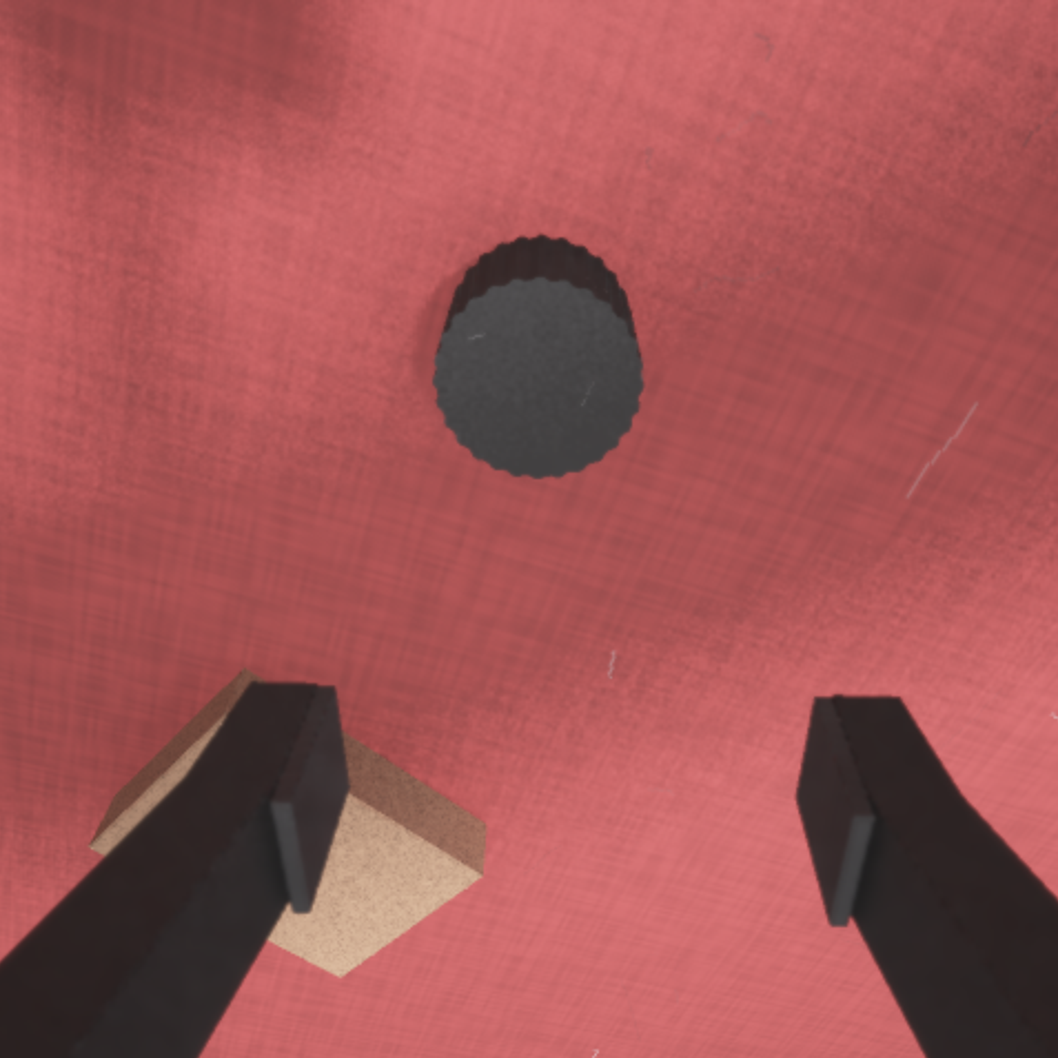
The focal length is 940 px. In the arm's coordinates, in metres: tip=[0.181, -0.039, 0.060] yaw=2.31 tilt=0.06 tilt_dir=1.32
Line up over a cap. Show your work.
Cap: at (540, 360)
Going straight down, the gripper lands at: (565, 416)
Error right in the image ≈ -0.005 m
Error up in the image ≈ 0.025 m
Image right, in the arm's axes = (cos(yaw), sin(yaw)) = (cos(2.31), sin(2.31)) = (-0.674, 0.739)
Image up, in the arm's axes = (-sin(yaw), cos(yaw)) = (-0.739, -0.674)
Move = error right × image right + error up × image up = -0.005 × (-0.674, 0.739) + 0.025 × (-0.739, -0.674) = (-0.015, -0.021) m
Target = tip + move = (0.181, -0.039) + (-0.015, -0.021) = (0.166, -0.060) m
Distance to move = √((-0.015)² + (-0.021)²) = 0.026 m
Lined up to begin with (within 0.02 m)? 0.026 ≥ 0.02, so no
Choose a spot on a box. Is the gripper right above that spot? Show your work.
Box: at (371, 859)
Going straight down, the gripper lands at: (565, 416)
Error right in the image ≈ -0.054 m
Error up in the image ≈ -0.126 m
Image right, in the arm's axes = (cos(yaw), sin(yaw)) = (cos(2.31), sin(2.31)) = (-0.674, 0.739)
Image up, in the arm's axes = (-sin(yaw), cos(yaw)) = (-0.739, -0.674)
Move = error right × image right + error up × image up = -0.054 × (-0.674, 0.739) + (-0.126) × (-0.739, -0.674) = (0.130, 0.045) m
Target = tip + move = (0.181, -0.039) + (0.130, 0.045) = (0.311, 0.006) m
Distance to move = √(0.130² + 0.045²) = 0.138 m
Lined up (within 0.02 m)? 0.138 ≥ 0.02, so no
